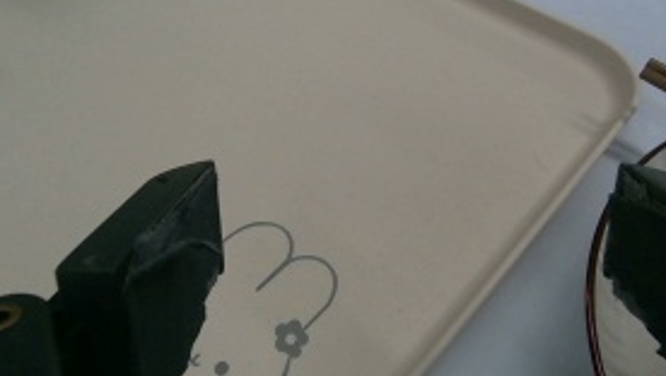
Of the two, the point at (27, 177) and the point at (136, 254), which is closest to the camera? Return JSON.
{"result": "point at (136, 254)"}
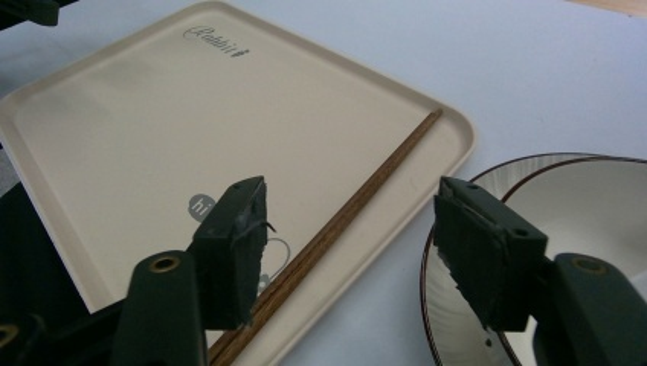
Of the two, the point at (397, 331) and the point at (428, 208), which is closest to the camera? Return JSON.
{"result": "point at (397, 331)"}
